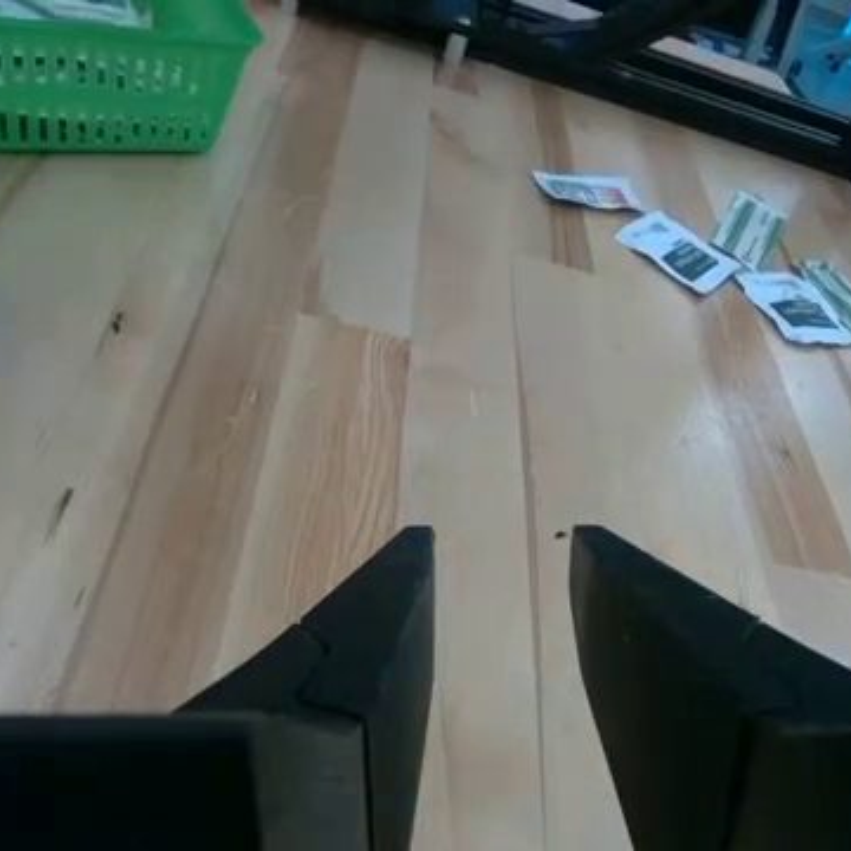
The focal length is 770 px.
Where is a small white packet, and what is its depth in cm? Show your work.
Position in the image: (655, 235)
Edge pixels: (635, 223), (725, 283)
Size in the image = sqrt((725 - 635)**2 + (283 - 223)**2) = 108 px
Actual size ~ 5.8 cm
Depth = focal length * actual size / size in the image = 770 * 5.8 / 108 = 41.4 cm
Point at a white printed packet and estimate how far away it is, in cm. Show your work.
Position in the image: (750, 228)
Edge pixels: (726, 214), (774, 246)
Size in the image = sqrt((774 - 726)**2 + (246 - 214)**2) = 58 px
Actual size ~ 3.3 cm
Depth = focal length * actual size / size in the image = 770 * 3.3 / 58 = 43.8 cm
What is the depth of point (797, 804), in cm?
5.2
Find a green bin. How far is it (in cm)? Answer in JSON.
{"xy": [10, 83], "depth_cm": 28.2}
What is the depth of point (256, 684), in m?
0.063
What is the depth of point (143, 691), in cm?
18.5
